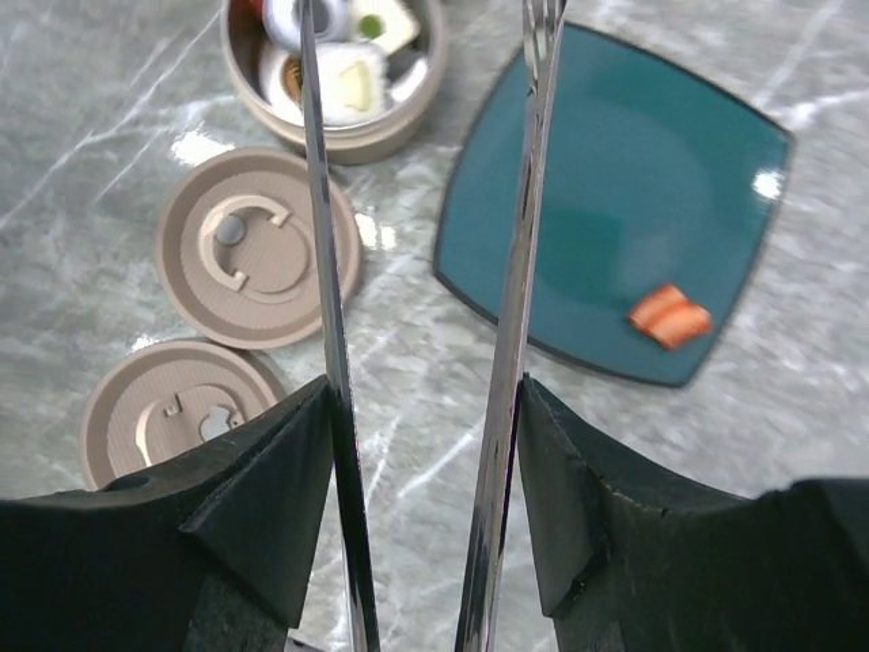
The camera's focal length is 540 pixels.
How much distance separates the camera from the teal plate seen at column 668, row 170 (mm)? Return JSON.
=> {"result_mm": 320}
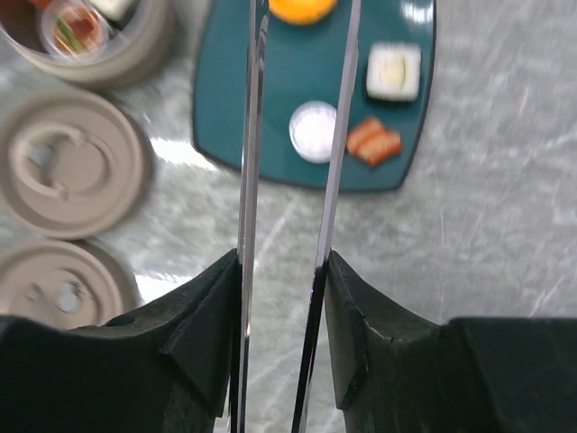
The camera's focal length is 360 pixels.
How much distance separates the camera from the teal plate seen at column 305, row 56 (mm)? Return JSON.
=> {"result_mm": 287}
